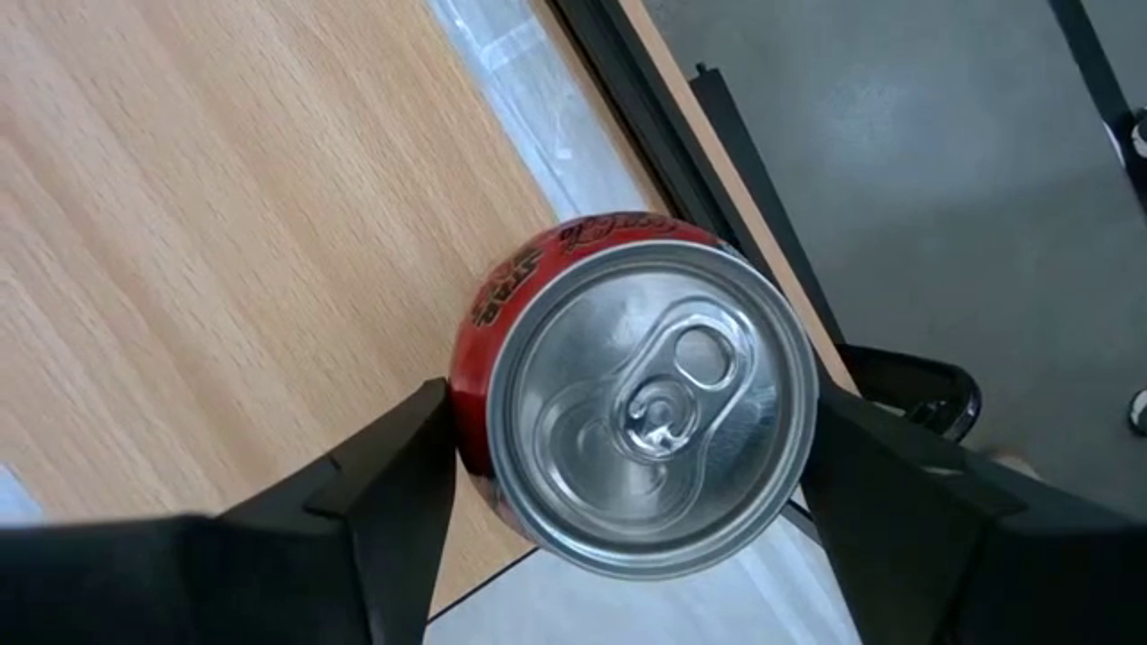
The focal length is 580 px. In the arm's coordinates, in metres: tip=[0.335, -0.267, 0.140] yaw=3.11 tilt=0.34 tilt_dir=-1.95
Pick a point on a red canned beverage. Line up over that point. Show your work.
Red canned beverage: at (638, 404)
Going straight down, the gripper lands at: (628, 418)
Error right in the picture ≈ -0.001 m
Error up in the picture ≈ 0.006 m
Picture right, in the arm's axes = (cos(yaw), sin(yaw)) = (cos(3.11), sin(3.11)) = (-1.000, 0.032)
Picture up, in the arm's axes = (-sin(yaw), cos(yaw)) = (-0.032, -1.000)
Move = error right × picture right + error up × picture up = -0.001 × (-1.000, 0.032) + 0.006 × (-0.032, -1.000) = (0.001, -0.006) m
New position = tip + move = (0.335, -0.267) + (0.001, -0.006) = (0.336, -0.273) m
Distance to move = √(0.001² + (-0.006)²) = 0.006 m
Lined up to begin with (within 0.02 m)? 0.006 < 0.02, so yes
